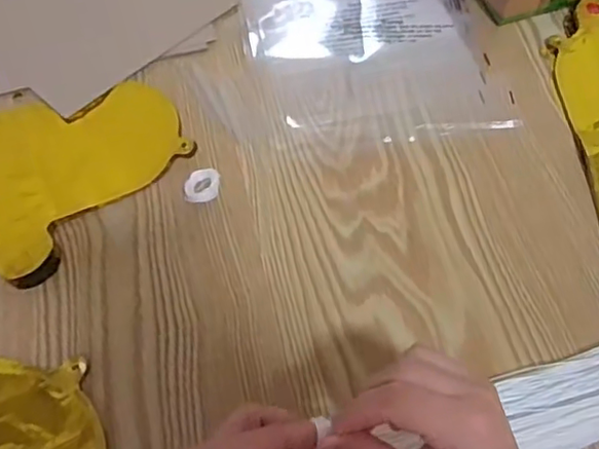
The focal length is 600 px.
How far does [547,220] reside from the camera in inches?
17.76

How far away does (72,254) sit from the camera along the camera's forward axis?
45.2 cm

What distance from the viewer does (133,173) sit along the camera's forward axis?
0.484 metres

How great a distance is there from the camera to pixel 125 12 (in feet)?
1.880

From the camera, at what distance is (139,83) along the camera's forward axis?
526 mm

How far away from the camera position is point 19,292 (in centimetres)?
44.2

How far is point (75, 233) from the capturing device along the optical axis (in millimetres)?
460

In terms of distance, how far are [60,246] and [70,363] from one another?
8.7 centimetres

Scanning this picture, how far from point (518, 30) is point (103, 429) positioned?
0.478 meters

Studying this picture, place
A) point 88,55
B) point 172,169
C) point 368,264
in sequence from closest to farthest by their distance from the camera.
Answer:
point 368,264, point 172,169, point 88,55

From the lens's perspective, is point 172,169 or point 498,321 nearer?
point 498,321

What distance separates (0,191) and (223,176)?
0.538 ft

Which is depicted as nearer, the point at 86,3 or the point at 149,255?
the point at 149,255

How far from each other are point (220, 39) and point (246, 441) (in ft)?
1.227

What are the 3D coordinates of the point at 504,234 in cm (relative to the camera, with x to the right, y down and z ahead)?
(15.9, 0.8, 44.8)

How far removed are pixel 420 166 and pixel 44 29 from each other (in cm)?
36.5

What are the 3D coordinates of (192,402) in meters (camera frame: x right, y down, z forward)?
(-0.067, 0.114, 0.405)

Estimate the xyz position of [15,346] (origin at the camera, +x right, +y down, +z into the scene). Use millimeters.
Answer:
(-185, 79, 425)

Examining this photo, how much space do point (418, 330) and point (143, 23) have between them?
37.9 centimetres

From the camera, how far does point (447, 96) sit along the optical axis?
0.510 metres

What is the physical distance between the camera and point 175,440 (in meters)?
0.395

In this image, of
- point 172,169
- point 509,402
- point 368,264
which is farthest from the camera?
point 172,169

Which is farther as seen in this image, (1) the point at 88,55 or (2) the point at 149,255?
(1) the point at 88,55
